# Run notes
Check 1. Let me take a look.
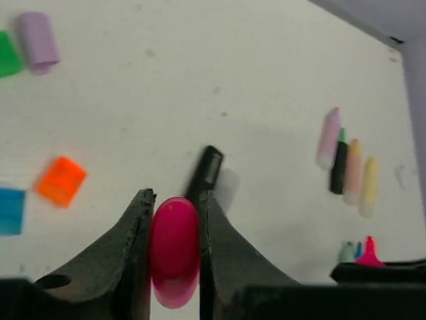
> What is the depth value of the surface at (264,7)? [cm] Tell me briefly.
Roughly 51.7 cm.
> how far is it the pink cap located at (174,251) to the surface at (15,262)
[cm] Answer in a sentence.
It comes to 20.9 cm.
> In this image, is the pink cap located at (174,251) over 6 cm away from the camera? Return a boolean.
true
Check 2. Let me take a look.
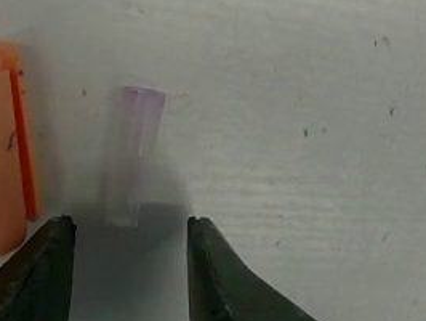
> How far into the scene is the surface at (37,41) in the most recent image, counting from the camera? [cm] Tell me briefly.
About 14.0 cm.
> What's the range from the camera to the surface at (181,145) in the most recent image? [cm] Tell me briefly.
About 15.4 cm from the camera.
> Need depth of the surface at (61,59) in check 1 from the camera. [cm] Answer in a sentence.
It's about 31.7 cm away.
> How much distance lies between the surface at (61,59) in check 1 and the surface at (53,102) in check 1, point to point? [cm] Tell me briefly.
About 3.7 cm.
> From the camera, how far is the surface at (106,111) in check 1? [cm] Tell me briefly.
Depth: 34.0 cm.
